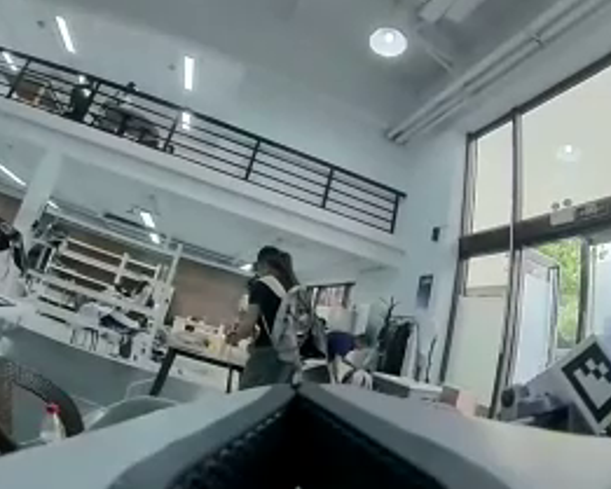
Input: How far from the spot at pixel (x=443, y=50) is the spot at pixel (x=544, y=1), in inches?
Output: 48 in
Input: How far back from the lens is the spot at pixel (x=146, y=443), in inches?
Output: 3 in
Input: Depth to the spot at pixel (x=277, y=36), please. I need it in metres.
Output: 3.70 m
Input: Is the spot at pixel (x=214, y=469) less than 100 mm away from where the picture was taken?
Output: yes
